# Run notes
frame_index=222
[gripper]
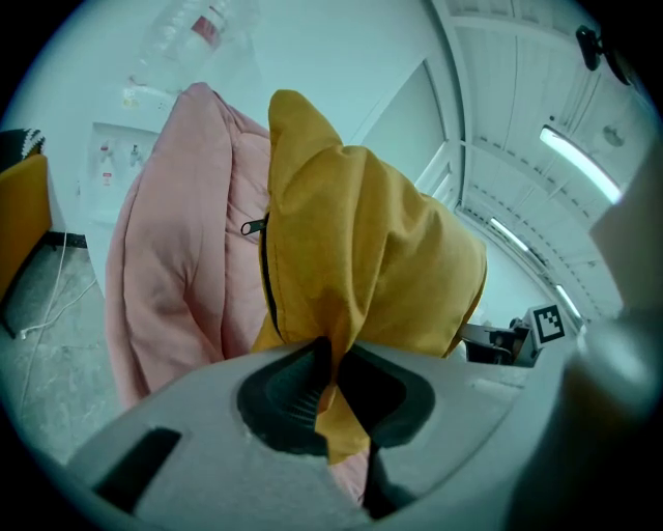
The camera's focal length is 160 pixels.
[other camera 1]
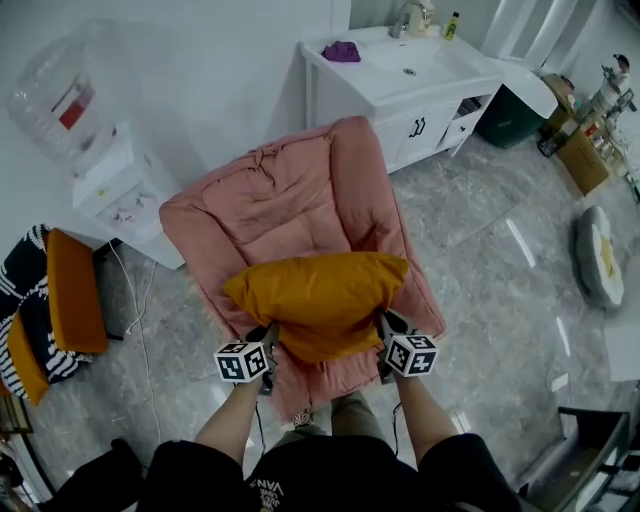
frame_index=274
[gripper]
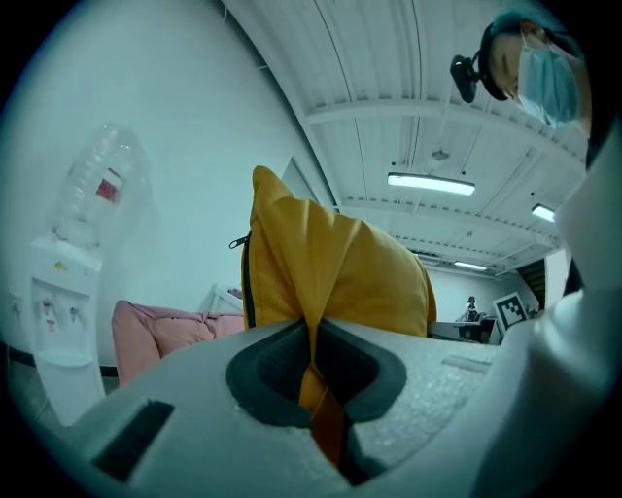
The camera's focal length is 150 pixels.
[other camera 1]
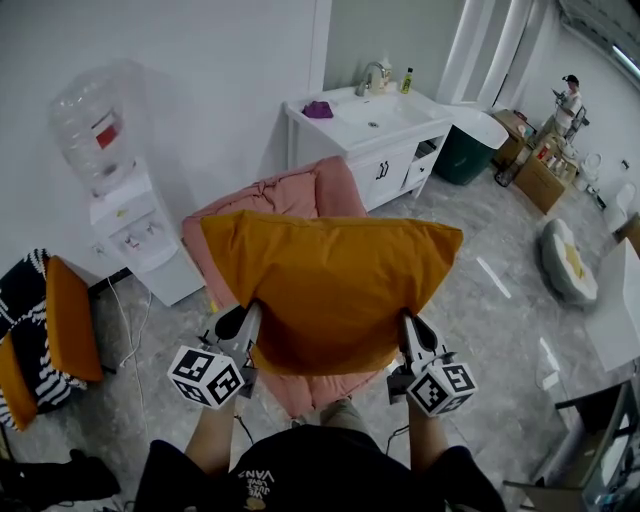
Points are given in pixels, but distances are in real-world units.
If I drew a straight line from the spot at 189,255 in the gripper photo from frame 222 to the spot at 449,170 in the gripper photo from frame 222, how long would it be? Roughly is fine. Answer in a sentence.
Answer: A straight line from the spot at 189,255 in the gripper photo from frame 222 to the spot at 449,170 in the gripper photo from frame 222 would be 405 cm long.
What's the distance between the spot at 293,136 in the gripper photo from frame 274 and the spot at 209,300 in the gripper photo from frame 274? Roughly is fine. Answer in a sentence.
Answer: The real-world distance between the spot at 293,136 in the gripper photo from frame 274 and the spot at 209,300 in the gripper photo from frame 274 is approximately 197 cm.
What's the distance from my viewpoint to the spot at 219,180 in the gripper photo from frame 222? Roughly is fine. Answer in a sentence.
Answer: The camera sees the spot at 219,180 in the gripper photo from frame 222 at a depth of 20 cm.
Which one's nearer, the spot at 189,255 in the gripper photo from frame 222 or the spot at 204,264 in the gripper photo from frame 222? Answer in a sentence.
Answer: Depth-wise, of the spot at 189,255 in the gripper photo from frame 222 and the spot at 204,264 in the gripper photo from frame 222, the nearer is the spot at 189,255 in the gripper photo from frame 222.
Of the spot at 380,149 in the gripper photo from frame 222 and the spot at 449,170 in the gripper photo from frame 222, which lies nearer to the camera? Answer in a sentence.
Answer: The spot at 380,149 in the gripper photo from frame 222 and the spot at 449,170 in the gripper photo from frame 222 differ in depth, and the closer of them is the spot at 380,149 in the gripper photo from frame 222.
